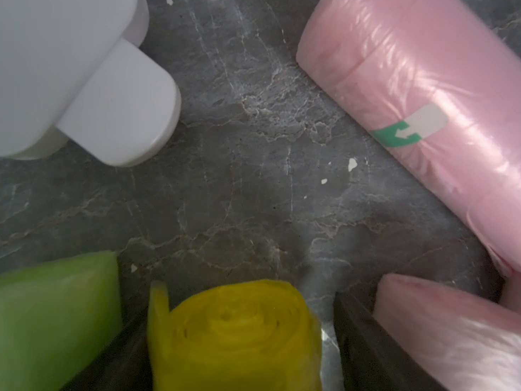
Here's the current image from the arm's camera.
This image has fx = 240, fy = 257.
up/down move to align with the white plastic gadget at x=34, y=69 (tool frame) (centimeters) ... 8.2 up
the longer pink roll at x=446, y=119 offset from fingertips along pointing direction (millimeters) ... 18
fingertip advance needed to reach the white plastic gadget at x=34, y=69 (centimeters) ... 2.2
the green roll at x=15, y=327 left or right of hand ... left
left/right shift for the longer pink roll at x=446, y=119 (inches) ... 2.6 to the right
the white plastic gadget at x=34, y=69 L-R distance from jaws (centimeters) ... 7.1 to the left
